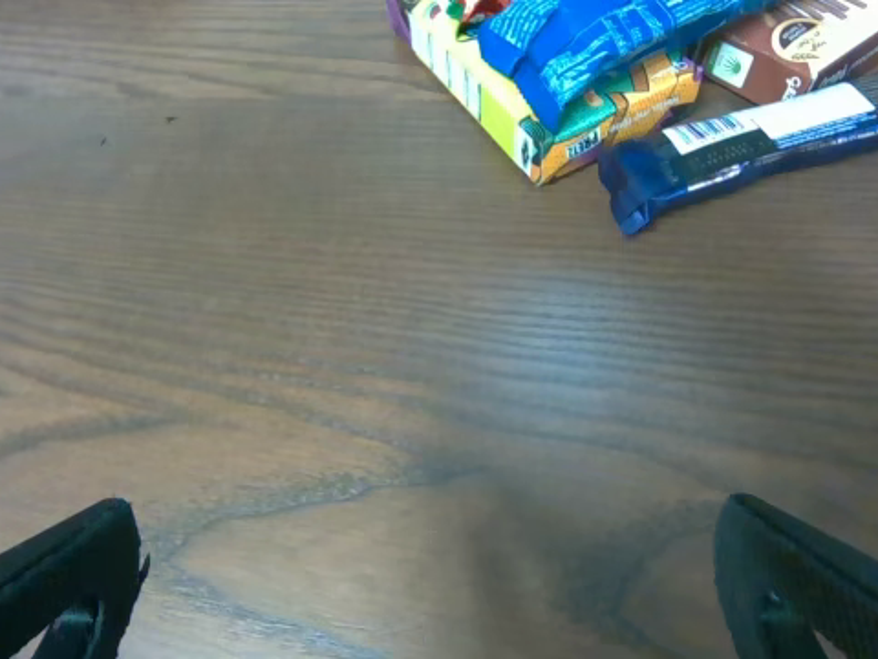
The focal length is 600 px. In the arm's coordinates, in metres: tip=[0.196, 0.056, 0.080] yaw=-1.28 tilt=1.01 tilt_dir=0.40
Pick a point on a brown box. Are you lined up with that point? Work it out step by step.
Brown box: at (807, 44)
Going straight down, the gripper lands at: (469, 617)
Error right in the picture ≈ 0.146 m
Error up in the picture ≈ 0.202 m
Picture right, in the arm's axes = (cos(yaw), sin(yaw)) = (cos(-1.28), sin(-1.28)) = (0.287, -0.958)
Picture up, in the arm's axes = (-sin(yaw), cos(yaw)) = (0.958, 0.287)
Move = error right × picture right + error up × picture up = 0.146 × (0.287, -0.958) + 0.202 × (0.958, 0.287) = (0.235, -0.082) m
New position = tip + move = (0.196, 0.056) + (0.235, -0.082) = (0.431, -0.026) m
Distance to move = √(0.235² + (-0.082)²) = 0.249 m
Lined up (within 0.02 m)? 0.249 ≥ 0.02, so no
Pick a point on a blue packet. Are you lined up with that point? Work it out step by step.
Blue packet: at (668, 171)
Going straight down, the gripper lands at: (469, 617)
Error right in the picture ≈ 0.082 m
Error up in the picture ≈ 0.148 m
Picture right, in the arm's axes = (cos(yaw), sin(yaw)) = (cos(-1.28), sin(-1.28)) = (0.287, -0.958)
Picture up, in the arm's axes = (-sin(yaw), cos(yaw)) = (0.958, 0.287)
Move = error right × picture right + error up × picture up = 0.082 × (0.287, -0.958) + 0.148 × (0.958, 0.287) = (0.165, -0.036) m
New position = tip + move = (0.196, 0.056) + (0.165, -0.036) = (0.361, 0.020) m
Distance to move = √(0.165² + (-0.036)²) = 0.169 m
Lined up (within 0.02 m)? 0.169 ≥ 0.02, so no
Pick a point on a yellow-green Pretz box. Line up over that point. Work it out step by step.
Yellow-green Pretz box: at (628, 101)
Going straight down, the gripper lands at: (469, 617)
Error right in the picture ≈ 0.074 m
Error up in the picture ≈ 0.184 m
Picture right, in the arm's axes = (cos(yaw), sin(yaw)) = (cos(-1.28), sin(-1.28)) = (0.287, -0.958)
Picture up, in the arm's axes = (-sin(yaw), cos(yaw)) = (0.958, 0.287)
Move = error right × picture right + error up × picture up = 0.074 × (0.287, -0.958) + 0.184 × (0.958, 0.287) = (0.198, -0.018) m
New position = tip + move = (0.196, 0.056) + (0.198, -0.018) = (0.394, 0.038) m
Distance to move = √(0.198² + (-0.018)²) = 0.199 m
Lined up already (within 0.02 m)? 0.199 ≥ 0.02, so no
